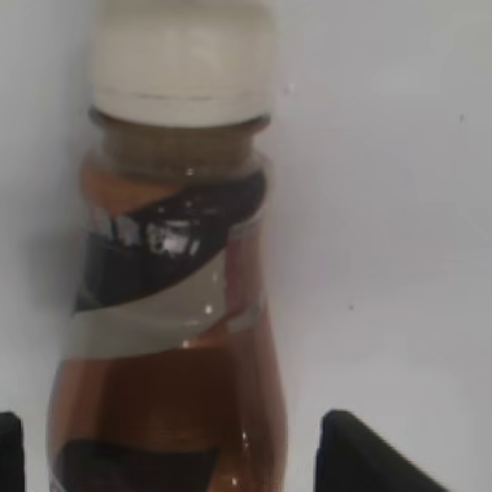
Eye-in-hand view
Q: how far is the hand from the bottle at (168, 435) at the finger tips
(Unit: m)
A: 0.004 metres.
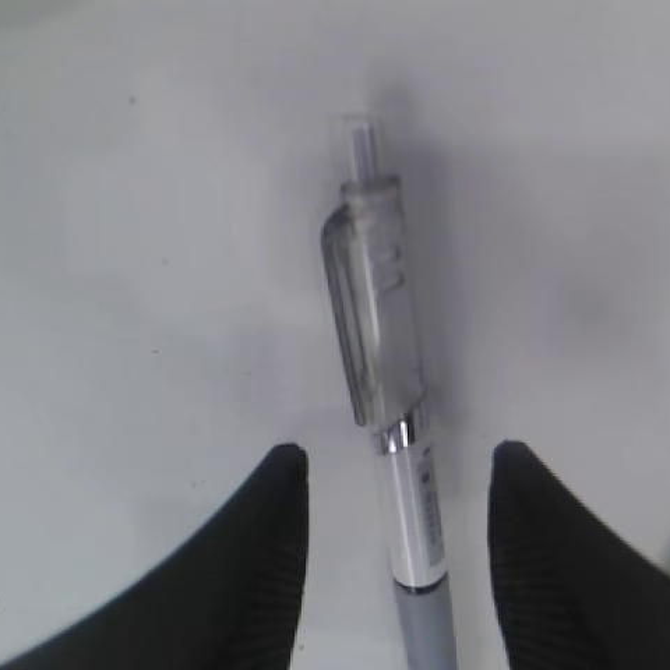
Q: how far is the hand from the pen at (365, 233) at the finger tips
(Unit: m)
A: 0.046 metres.
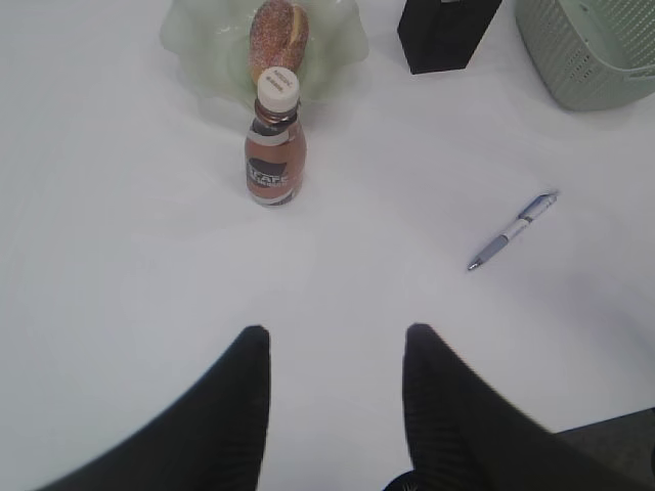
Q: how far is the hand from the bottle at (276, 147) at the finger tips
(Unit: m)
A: 0.330 metres.
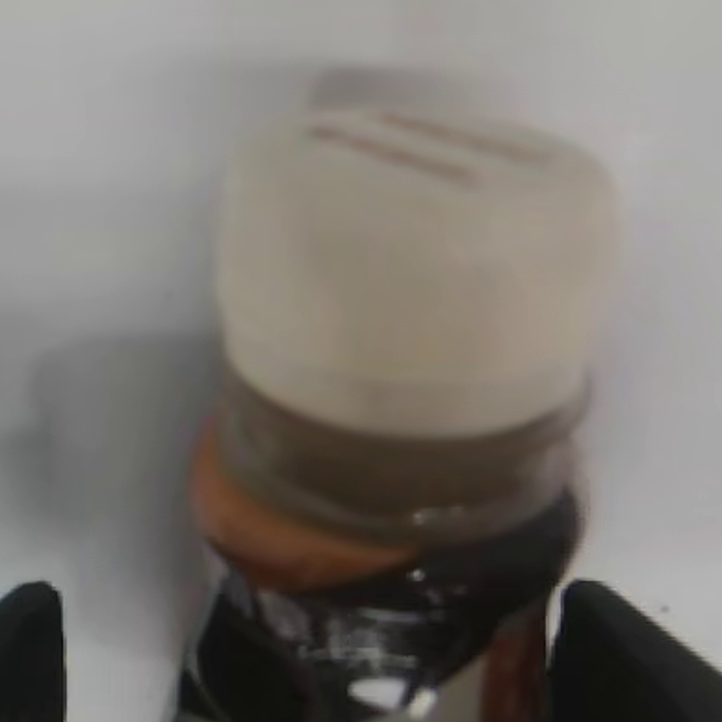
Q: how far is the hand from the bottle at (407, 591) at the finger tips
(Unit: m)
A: 0.054 metres.
